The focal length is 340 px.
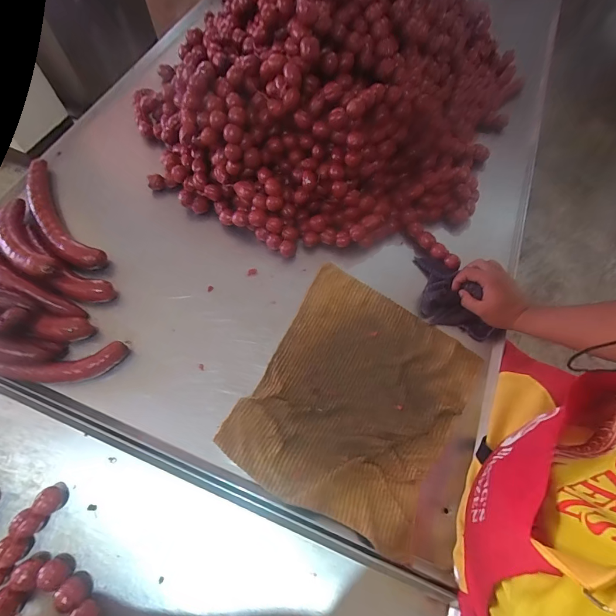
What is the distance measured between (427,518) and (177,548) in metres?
0.386

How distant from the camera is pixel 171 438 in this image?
57.3 centimetres

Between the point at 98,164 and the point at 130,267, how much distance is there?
0.309 meters

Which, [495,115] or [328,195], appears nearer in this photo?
[328,195]

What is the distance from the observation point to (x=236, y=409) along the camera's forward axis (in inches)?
22.82

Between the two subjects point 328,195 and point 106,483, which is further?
point 328,195

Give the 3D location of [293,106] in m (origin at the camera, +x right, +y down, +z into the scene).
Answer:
(-0.029, -0.397, 0.666)

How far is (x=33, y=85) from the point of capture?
1703 millimetres

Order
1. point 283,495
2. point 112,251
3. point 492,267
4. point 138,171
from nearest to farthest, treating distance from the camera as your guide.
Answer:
point 283,495 < point 492,267 < point 112,251 < point 138,171

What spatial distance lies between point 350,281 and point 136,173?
58.9 cm

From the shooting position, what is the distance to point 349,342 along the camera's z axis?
2.131 ft

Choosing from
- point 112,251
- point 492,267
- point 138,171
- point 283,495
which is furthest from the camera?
point 138,171

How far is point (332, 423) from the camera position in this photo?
22.80 inches

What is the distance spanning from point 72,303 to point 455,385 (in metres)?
0.732

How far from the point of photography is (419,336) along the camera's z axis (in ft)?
2.141

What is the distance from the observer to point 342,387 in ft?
2.000

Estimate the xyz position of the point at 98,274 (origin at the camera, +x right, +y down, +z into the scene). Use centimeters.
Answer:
(-43.4, -6.9, 69.9)

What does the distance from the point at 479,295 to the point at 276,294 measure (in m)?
0.398

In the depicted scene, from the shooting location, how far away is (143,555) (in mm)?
500

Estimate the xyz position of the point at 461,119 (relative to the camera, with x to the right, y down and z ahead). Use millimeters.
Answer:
(359, -440, 788)

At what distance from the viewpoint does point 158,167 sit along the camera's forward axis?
0.829 m

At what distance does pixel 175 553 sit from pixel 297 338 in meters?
0.386
